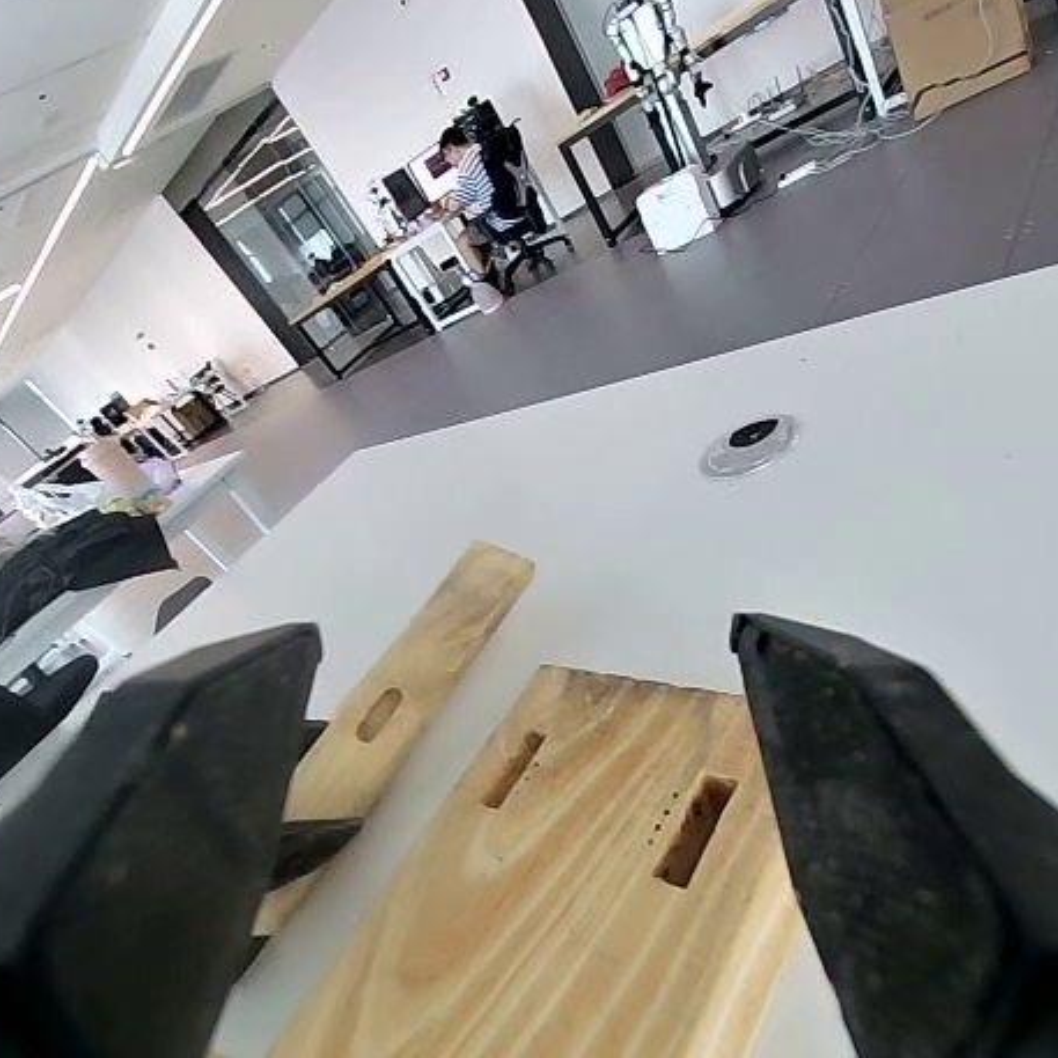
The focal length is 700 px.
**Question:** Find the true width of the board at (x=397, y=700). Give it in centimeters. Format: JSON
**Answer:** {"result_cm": 4.1}

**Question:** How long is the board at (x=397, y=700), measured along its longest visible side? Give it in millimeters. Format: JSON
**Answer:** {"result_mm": 178}

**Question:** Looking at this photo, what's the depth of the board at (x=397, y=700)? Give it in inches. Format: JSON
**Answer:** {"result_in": 14.4}

